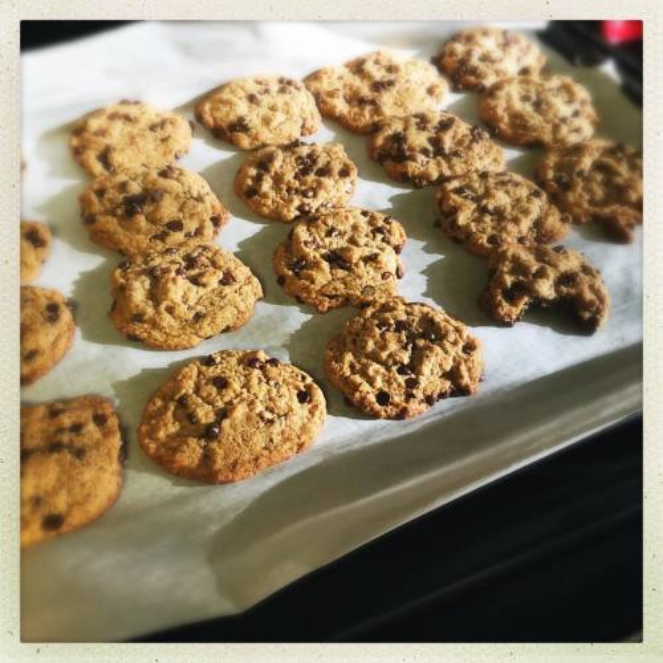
Q1. Okay, and how long is the chocolate chip cookie located at (231, 417)?
A1. I'd put the chocolate chip cookie located at (231, 417) at 7.3 cm.

Q2. What's the depth to the chocolate chip cookie located at (231, 417)?
A2. About 39.8 cm.

